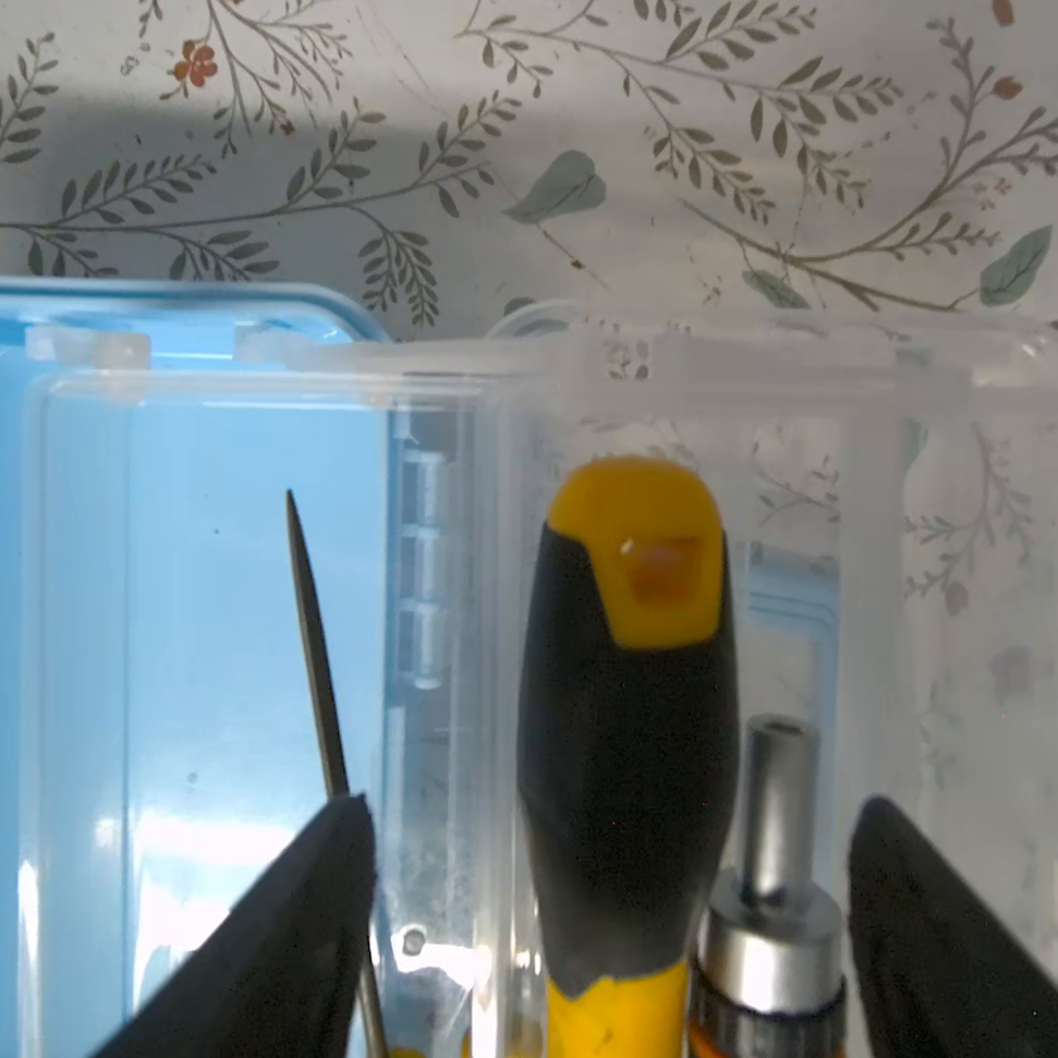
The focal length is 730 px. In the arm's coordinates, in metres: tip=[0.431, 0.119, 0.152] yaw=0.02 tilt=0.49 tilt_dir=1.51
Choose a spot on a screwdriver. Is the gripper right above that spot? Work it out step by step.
Screwdriver: pixel (632, 654)
Going straight down, the gripper lands at: (604, 830)
Gap right in the image ≈ 0.003 m
Gap up in the image ≈ 0.022 m
Image right, in the arm's axes = (cos(yaw), sin(yaw)) = (cos(0.02), sin(0.02)) = (1.000, 0.020)
Image up, in the arm's axes = (-sin(yaw), cos(yaw)) = (-0.020, 1.000)
Move = gap right · image right + gap up · image up = 0.003 · (1.000, 0.020) + 0.022 · (-0.020, 1.000) = (0.003, 0.022) m
Target = tip + move = (0.431, 0.119) + (0.003, 0.022) = (0.434, 0.141) m
Length of the move = √(0.003² + 0.022²) = 0.022 m
Lined up (within 0.02 m)? 0.022 ≥ 0.02, so no
